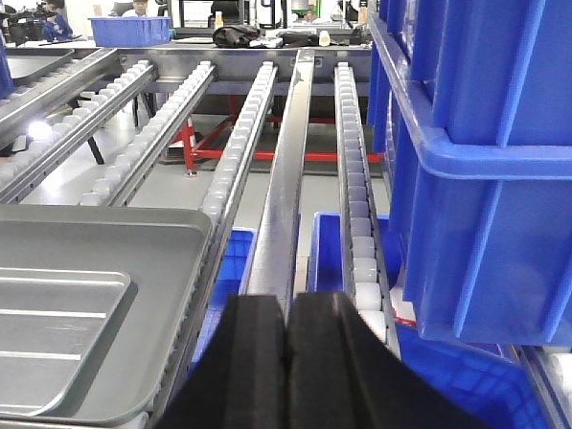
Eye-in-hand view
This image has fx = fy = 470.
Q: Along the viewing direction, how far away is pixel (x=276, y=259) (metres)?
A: 0.463 m
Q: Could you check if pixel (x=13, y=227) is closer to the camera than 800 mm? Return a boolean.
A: true
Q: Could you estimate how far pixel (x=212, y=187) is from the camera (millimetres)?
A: 593 mm
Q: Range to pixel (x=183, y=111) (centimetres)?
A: 91.7 cm
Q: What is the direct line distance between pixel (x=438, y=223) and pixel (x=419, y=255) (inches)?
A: 1.9 in
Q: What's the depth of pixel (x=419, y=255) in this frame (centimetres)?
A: 36.3 cm
